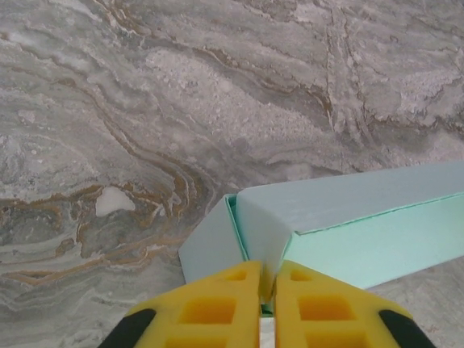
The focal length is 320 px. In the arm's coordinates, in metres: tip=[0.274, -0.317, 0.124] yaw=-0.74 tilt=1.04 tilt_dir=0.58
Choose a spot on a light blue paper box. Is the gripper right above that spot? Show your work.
Light blue paper box: pixel (271, 221)
Where the gripper would land: (193, 311)
Gap right in the picture ≈ -0.001 m
Gap up in the picture ≈ 0.015 m
Picture right, in the arm's axes = (cos(yaw), sin(yaw)) = (cos(-0.74), sin(-0.74)) = (0.738, -0.674)
Picture up, in the arm's axes = (-sin(yaw), cos(yaw)) = (0.674, 0.738)
Move = gap right × picture right + gap up × picture up = -0.001 × (0.738, -0.674) + 0.015 × (0.674, 0.738) = (0.009, 0.012) m
Target = tip + move = (0.274, -0.317) + (0.009, 0.012) = (0.283, -0.305) m
Distance to move = √(0.009² + 0.012²) = 0.015 m
Lined up (within 0.02 m)? 0.015 < 0.02, so yes
